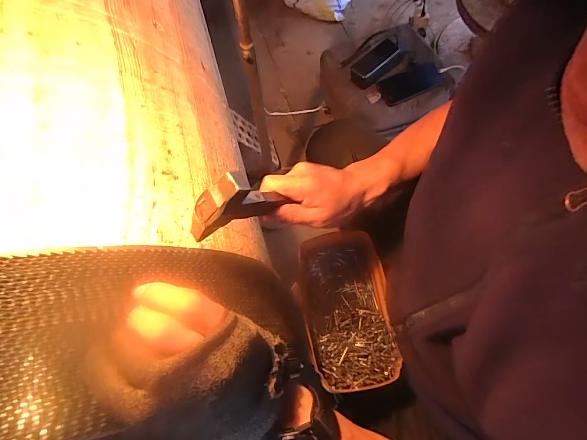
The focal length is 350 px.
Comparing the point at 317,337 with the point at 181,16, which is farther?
the point at 181,16

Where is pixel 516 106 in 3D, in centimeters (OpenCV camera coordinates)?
(17.2, -8.7, 27.3)

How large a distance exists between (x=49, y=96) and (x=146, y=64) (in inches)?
5.22

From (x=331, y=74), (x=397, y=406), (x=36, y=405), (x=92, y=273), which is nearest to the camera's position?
(x=36, y=405)

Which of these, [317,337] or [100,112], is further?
[317,337]

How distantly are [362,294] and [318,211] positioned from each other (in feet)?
0.659

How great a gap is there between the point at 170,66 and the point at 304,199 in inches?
10.71

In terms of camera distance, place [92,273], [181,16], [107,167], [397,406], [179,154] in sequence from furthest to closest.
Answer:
1. [181,16]
2. [397,406]
3. [179,154]
4. [107,167]
5. [92,273]

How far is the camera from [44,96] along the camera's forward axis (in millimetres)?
347

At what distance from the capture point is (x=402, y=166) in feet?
1.401

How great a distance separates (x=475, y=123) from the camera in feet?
0.995

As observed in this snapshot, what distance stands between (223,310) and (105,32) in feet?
1.262

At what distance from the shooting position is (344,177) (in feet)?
1.341

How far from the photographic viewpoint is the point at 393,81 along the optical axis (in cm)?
88.1

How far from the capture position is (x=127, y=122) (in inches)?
15.16

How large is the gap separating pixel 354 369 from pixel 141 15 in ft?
1.852

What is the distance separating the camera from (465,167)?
31.0 cm

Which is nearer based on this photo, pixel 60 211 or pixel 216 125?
pixel 60 211

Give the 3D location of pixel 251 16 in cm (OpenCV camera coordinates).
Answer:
(-16.0, -77.0, 133.4)

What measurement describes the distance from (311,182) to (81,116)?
243 mm

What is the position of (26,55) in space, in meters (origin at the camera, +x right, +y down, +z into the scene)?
(-0.269, -0.165, 0.357)

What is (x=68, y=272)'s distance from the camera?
0.912 ft

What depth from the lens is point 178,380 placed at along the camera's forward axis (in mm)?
219
